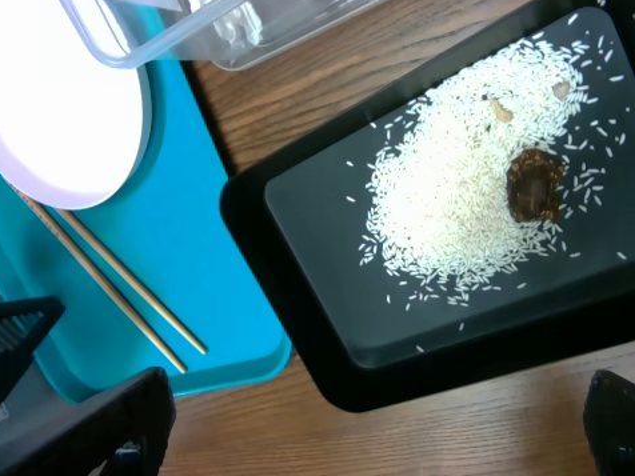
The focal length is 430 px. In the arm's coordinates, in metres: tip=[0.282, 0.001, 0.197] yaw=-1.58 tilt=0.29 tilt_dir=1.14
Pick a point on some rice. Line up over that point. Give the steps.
Rice: at (460, 211)
Where the gripper would land: (460, 197)
Gap right in the picture ≈ 0.000 m
Gap up in the picture ≈ -0.010 m
Picture right, in the arm's axes = (cos(yaw), sin(yaw)) = (cos(-1.58), sin(-1.58)) = (-0.009, -1.000)
Picture up, in the arm's axes = (-sin(yaw), cos(yaw)) = (1.000, -0.009)
Move = gap right · picture right + gap up · picture up = 0.000 · (-0.009, -1.000) + (-0.010) · (1.000, -0.009) = (-0.010, 0.000) m
New position = tip + move = (0.282, 0.001) + (-0.010, 0.000) = (0.272, 0.001) m
Distance to move = √((-0.010)² + 0.000²) = 0.010 m
Lined up already (within 0.02 m)? 0.010 < 0.02, so yes
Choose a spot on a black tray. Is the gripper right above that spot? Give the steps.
Black tray: at (342, 323)
Where the gripper would land: (460, 197)
Gap right in the picture ≈ -0.084 m
Gap up in the picture ≈ -0.106 m
Picture right, in the arm's axes = (cos(yaw), sin(yaw)) = (cos(-1.58), sin(-1.58)) = (-0.009, -1.000)
Picture up, in the arm's axes = (-sin(yaw), cos(yaw)) = (1.000, -0.009)
Move = gap right · picture right + gap up · picture up = -0.084 · (-0.009, -1.000) + (-0.106) · (1.000, -0.009) = (-0.105, 0.085) m
New position = tip + move = (0.282, 0.001) + (-0.105, 0.085) = (0.177, 0.086) m
Distance to move = √((-0.105)² + 0.085²) = 0.135 m
Lined up (within 0.02 m)? 0.135 ≥ 0.02, so no
